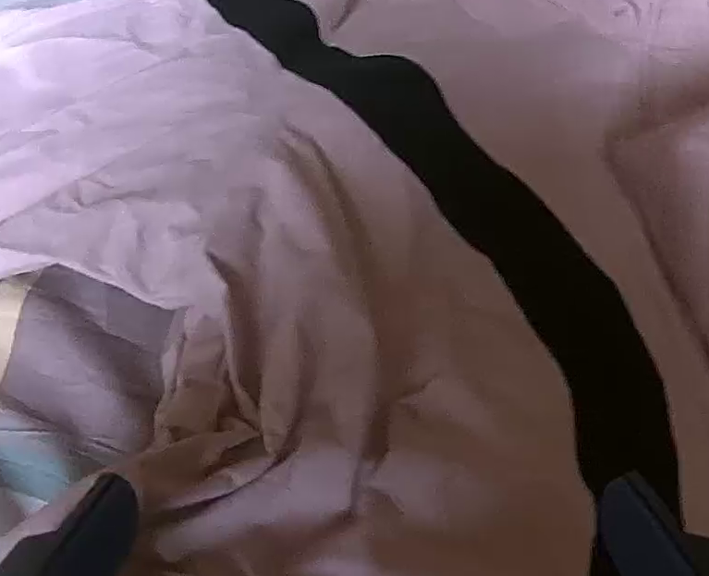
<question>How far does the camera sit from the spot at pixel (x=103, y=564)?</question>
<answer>~8.6 centimeters</answer>
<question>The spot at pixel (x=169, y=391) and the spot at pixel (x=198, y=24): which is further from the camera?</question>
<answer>the spot at pixel (x=198, y=24)</answer>
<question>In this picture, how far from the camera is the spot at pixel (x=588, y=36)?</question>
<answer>~31.8 centimeters</answer>
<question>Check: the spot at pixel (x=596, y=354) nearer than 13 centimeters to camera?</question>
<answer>no</answer>
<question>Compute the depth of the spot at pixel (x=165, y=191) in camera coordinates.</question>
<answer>~18.7 centimeters</answer>
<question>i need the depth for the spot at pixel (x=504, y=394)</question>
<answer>~17.9 centimeters</answer>
